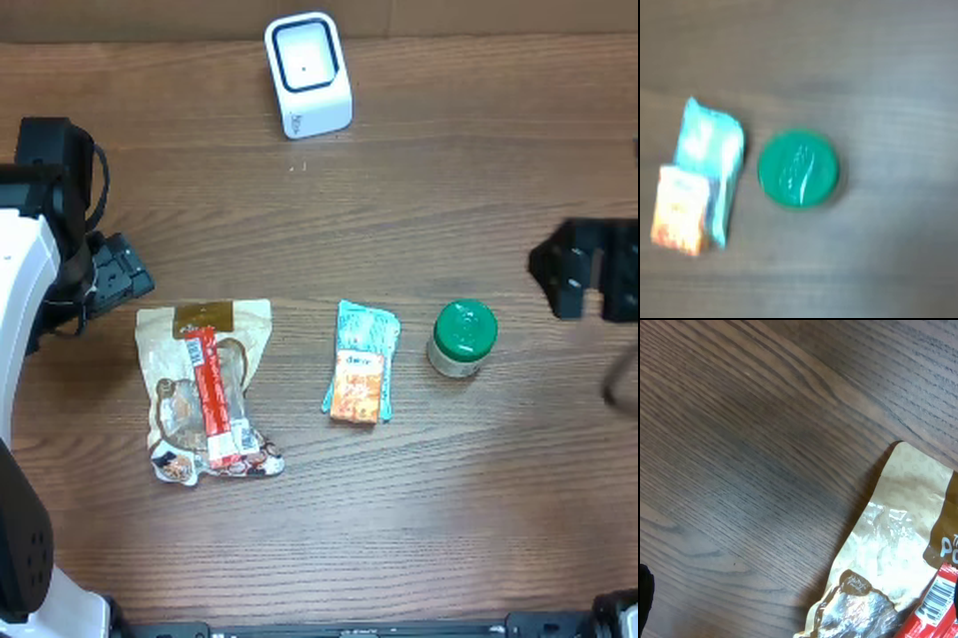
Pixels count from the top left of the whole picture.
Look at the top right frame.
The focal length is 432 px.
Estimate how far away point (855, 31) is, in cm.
41.0
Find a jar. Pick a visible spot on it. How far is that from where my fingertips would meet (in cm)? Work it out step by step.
Where the fingertips would meet: at (760, 311), depth ≈ 9.5 cm
Jar: at (798, 168), depth ≈ 33.7 cm
Ahead = object depth - fingertip depth = 33.7 - 9.5 = 24.2 cm
Right of the fingertips ≈ 2.9 cm
Down from the fingertips ≈ -2.3 cm
Total distance = sqrt(ahead^2 + right^2 + down^2) = sqrt(24.2^2 + 2.9^2 + (-2.3)^2) = 24.5 cm
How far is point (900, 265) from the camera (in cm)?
38.9
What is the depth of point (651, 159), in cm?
47.0
